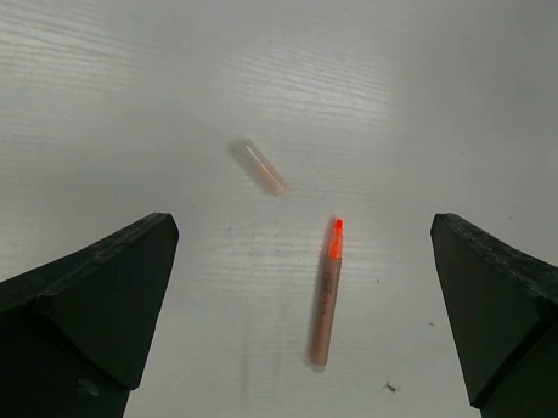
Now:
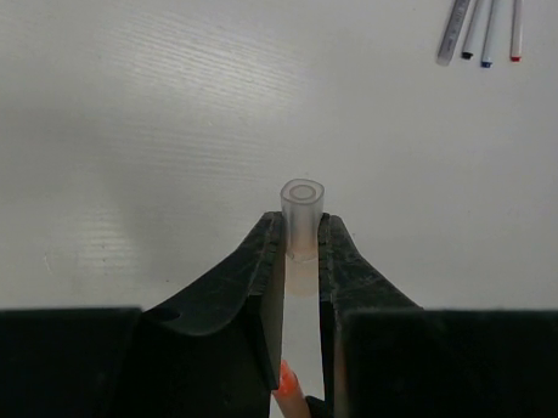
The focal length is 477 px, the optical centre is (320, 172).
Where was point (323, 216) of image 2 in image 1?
on the gripper
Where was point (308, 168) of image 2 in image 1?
[463, 146]
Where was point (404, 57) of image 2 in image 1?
[556, 29]
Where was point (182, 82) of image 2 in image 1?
[344, 62]
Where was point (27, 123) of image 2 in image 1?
[214, 104]
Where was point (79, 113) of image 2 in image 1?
[256, 94]
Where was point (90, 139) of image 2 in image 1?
[265, 118]
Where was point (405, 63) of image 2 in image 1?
[557, 35]
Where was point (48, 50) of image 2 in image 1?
[230, 37]
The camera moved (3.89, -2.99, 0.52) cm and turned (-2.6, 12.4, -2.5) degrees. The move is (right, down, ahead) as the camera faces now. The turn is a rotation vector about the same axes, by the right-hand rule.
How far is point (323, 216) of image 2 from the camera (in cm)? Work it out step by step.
In image 1: it moves with the camera, so can't triangulate
Estimated depth ≈ 13.9 cm
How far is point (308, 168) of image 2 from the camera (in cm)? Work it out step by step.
In image 1: (463, 146)
Lens distortion: small
With the camera's turn undone = (463, 146) rotated by (2.6, -12.4, 2.5) degrees = (357, 129)
Disparity in x = 357 - 308 = 49 px
Pixels from centre = 357 - 320 = 37 px
Depth = (focal length × move right - pixels from centre × move ahead) / disparity = (477 × 3.89 - 37 × 0.52) / 49 = (1855.53 - 19.24) / 49 = 1836.29 / 49 = 37.5 cm
